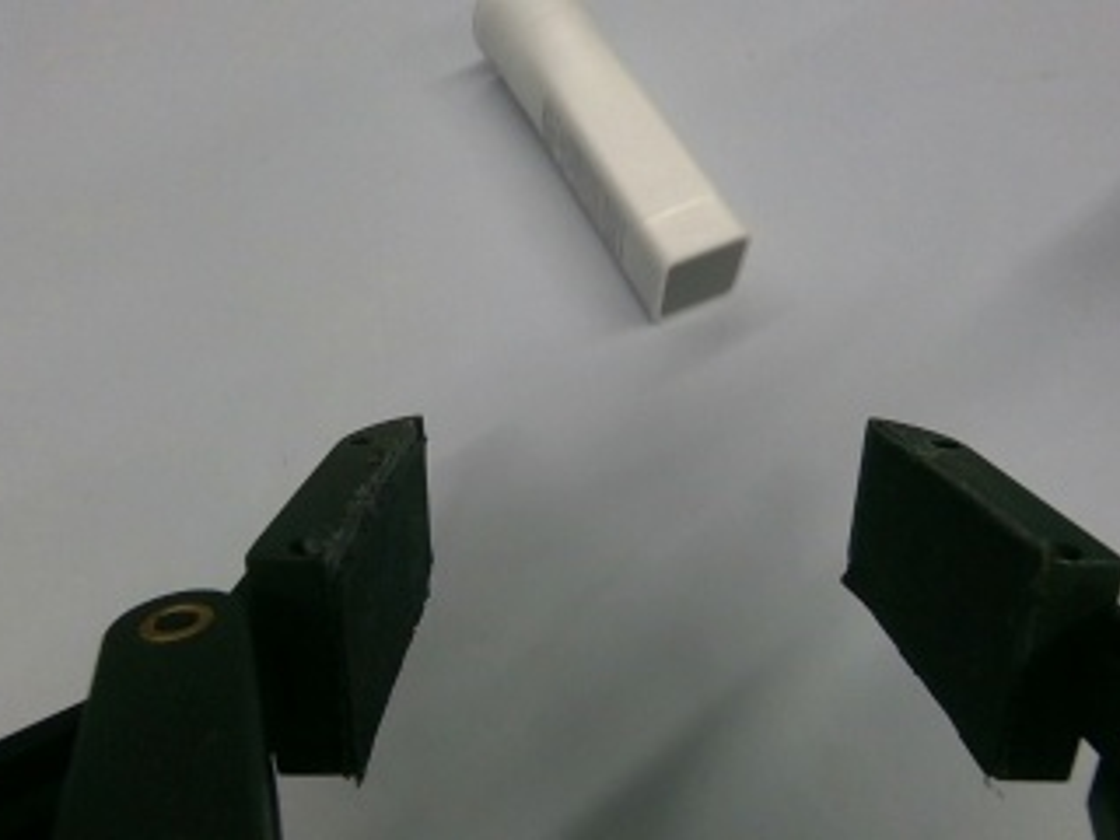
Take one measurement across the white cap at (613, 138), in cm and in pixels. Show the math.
True size ≈ 2.5 cm
Edge pixels: (560, 172), (655, 112)
Size in the image = sqrt((655 - 560)^2 + (172 - 112)^2) = 112 px
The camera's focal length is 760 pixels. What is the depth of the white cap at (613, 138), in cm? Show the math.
Distance = focal length * true size / size in the image = 760 * 2.5 / 112 = 17.0 cm
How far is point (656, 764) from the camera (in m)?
0.121
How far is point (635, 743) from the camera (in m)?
0.122
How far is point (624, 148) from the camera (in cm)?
15.7
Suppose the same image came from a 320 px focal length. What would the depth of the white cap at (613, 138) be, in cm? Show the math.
Distance = focal length * true size / size in the image = 320 * 2.5 / 112 = 7.1 cm
